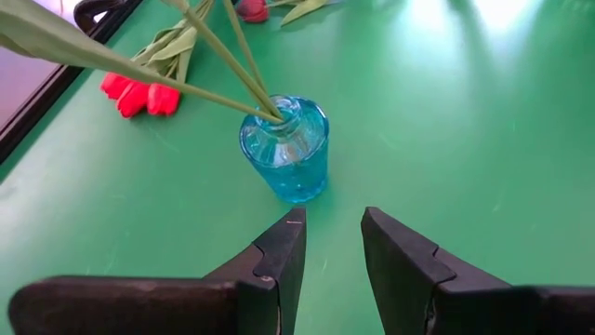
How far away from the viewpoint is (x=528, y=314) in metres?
0.04

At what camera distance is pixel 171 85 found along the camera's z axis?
0.15 meters

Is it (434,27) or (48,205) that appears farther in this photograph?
(434,27)

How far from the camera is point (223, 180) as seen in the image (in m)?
0.32

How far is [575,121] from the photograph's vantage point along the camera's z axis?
28.7cm

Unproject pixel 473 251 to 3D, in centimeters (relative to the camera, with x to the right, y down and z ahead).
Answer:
(14.1, 6.6, 24.2)

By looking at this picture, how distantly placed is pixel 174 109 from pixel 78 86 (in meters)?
0.19

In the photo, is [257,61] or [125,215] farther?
[257,61]

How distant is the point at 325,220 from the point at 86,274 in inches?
9.19

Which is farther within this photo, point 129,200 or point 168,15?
point 168,15

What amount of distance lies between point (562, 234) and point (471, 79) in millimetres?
181

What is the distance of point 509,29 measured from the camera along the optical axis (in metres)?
0.36

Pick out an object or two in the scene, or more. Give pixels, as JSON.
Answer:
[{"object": "blue glass vase", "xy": [284, 152]}]

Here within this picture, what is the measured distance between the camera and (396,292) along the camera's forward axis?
0.243 feet

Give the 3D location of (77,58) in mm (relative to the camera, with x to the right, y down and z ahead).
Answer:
(-88, -44, 117)

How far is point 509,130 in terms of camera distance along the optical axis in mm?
293

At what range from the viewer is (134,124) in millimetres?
380

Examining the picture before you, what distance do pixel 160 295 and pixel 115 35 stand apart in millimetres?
592
